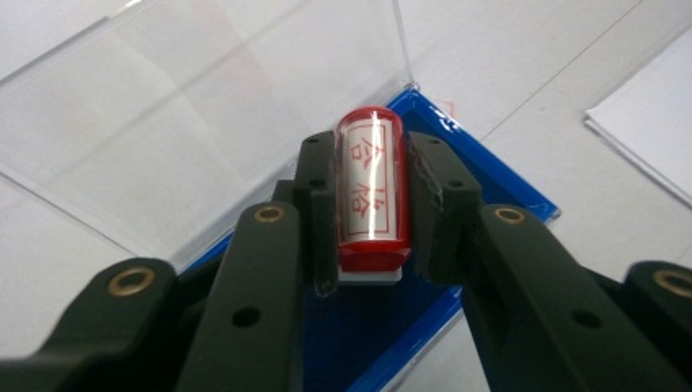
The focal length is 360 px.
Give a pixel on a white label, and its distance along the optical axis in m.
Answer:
(372, 191), 0.102 m

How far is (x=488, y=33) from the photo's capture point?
0.195 m

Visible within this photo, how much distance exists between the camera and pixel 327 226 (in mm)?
85

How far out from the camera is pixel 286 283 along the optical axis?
0.197 feet

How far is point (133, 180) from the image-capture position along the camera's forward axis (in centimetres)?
17.6

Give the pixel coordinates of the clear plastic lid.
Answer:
(203, 123)

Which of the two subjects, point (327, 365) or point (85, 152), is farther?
point (85, 152)

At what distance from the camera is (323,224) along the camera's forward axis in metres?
0.085

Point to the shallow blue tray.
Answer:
[480, 173]

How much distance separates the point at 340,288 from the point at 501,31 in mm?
165

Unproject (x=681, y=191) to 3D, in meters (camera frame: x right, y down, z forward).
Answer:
(0.147, -0.002, 0.155)

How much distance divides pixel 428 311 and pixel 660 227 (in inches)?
4.36

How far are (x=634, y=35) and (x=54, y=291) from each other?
1.030 feet

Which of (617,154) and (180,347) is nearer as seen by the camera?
(180,347)

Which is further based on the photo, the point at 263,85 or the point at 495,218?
the point at 263,85

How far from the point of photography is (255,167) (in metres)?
0.175

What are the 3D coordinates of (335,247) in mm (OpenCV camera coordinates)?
(-3, 13, 89)

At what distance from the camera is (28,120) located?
19.4 cm

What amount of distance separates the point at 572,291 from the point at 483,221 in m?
0.023

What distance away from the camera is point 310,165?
94 millimetres
